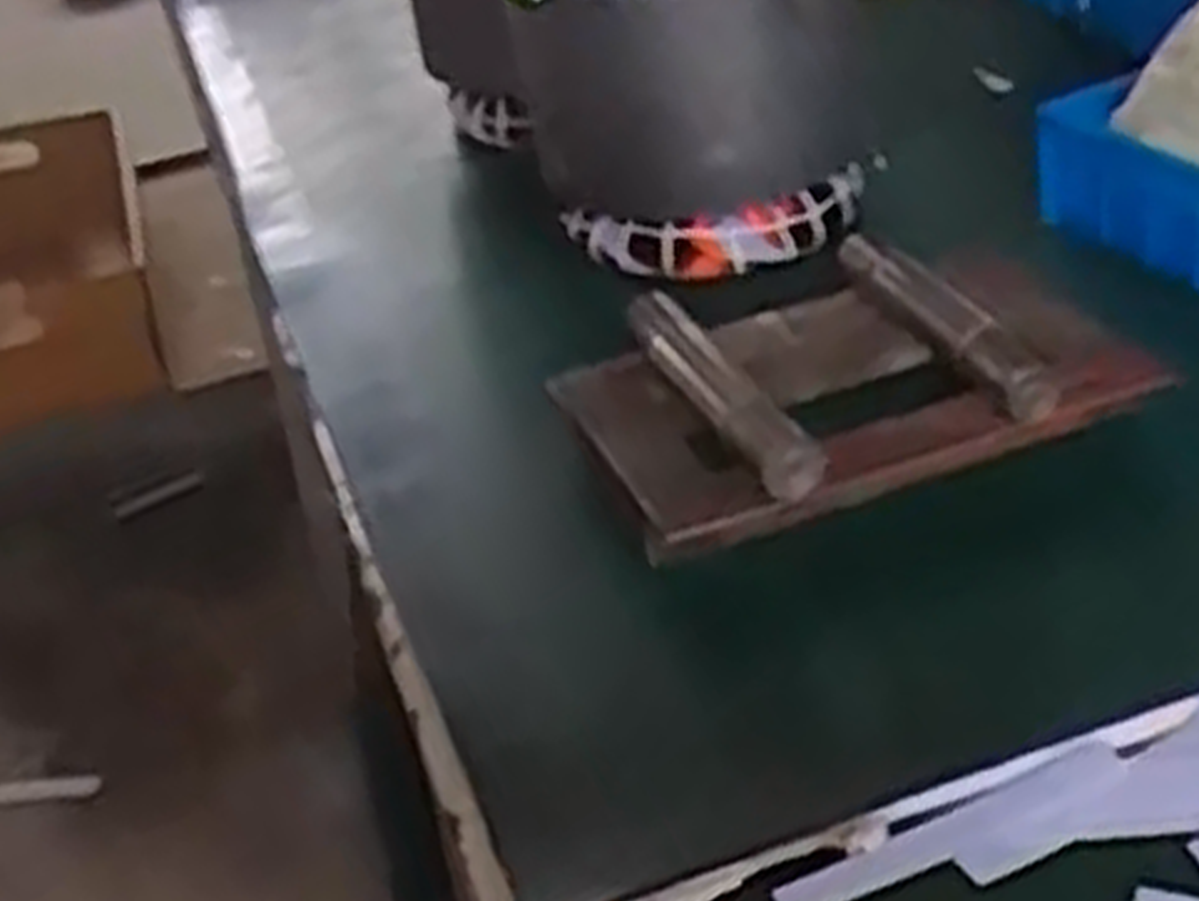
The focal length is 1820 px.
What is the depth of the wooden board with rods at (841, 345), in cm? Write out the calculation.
Opposite edges: (642, 543), (1169, 368)
Real size: about 20.5 cm
Size in pixels = sqrt((1169 - 642)^2 + (543 - 368)^2) = 555 px
Depth = focal length * real size / size in pixels = 1820 * 20.5 / 555 = 67.2 cm
